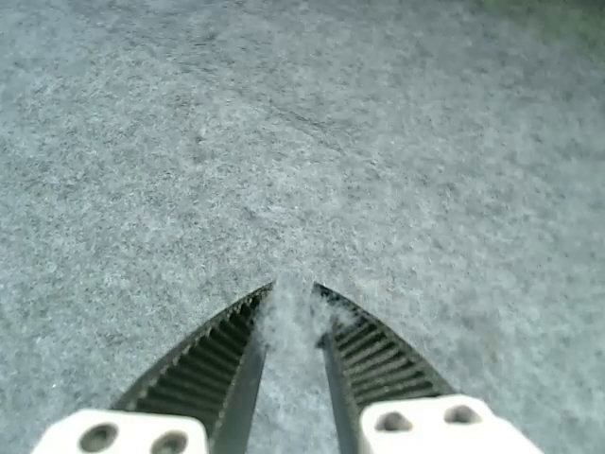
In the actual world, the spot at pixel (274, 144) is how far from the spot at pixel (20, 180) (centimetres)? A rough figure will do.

Around 12 centimetres, point to point.

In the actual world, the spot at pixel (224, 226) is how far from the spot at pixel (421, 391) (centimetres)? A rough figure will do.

Around 13 centimetres, point to point.

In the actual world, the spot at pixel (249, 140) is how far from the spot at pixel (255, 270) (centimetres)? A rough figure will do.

Around 7 centimetres, point to point.

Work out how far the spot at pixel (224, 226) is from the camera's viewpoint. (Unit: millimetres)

About 196 millimetres from the camera.

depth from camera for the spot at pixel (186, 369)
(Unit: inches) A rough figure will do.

It's 4 inches away.

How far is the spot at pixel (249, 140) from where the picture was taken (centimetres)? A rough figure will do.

22 centimetres.

